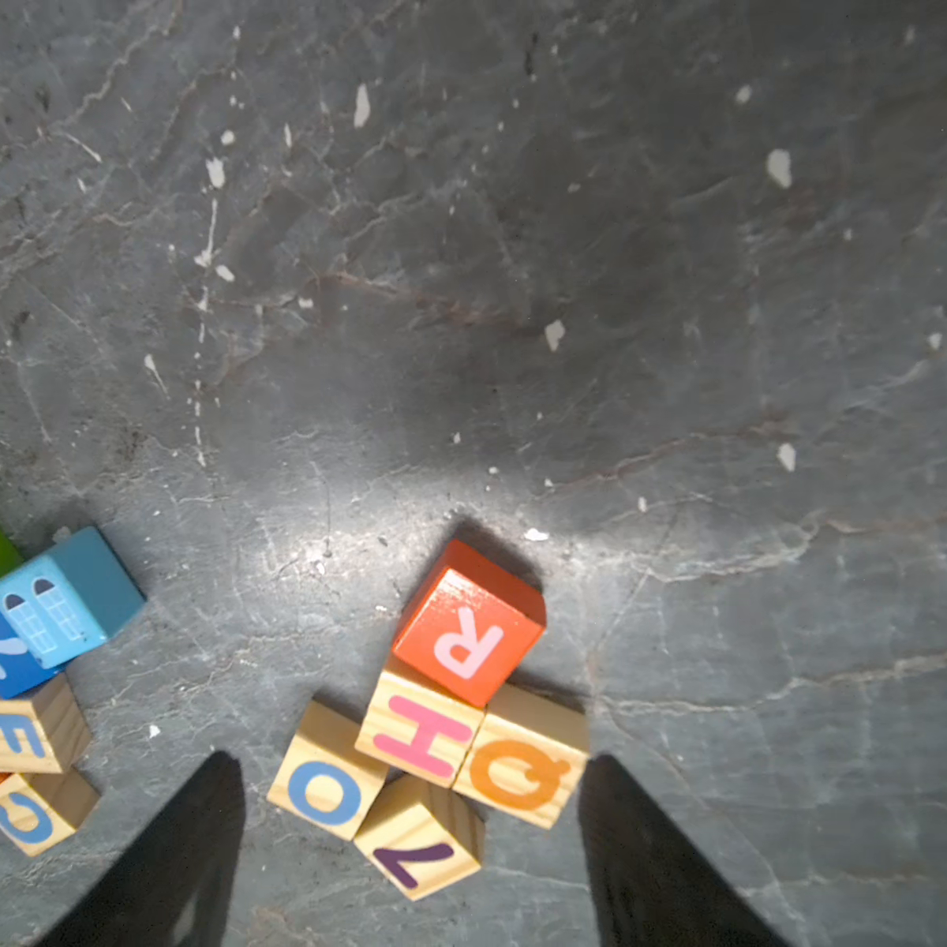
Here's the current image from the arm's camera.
Going sideways from the left border of the picture to the cube located at [70, 600], would the path cross the block located at [328, 780]'s horizontal position?

No.

If the image were spun half a turn in its own plane, would the block located at [328, 780] lie to the left or right of the cube located at [70, 600]?

Left.

If the photo were a map with north at the top, would the block located at [328, 780] be north of the cube located at [70, 600]?

No.

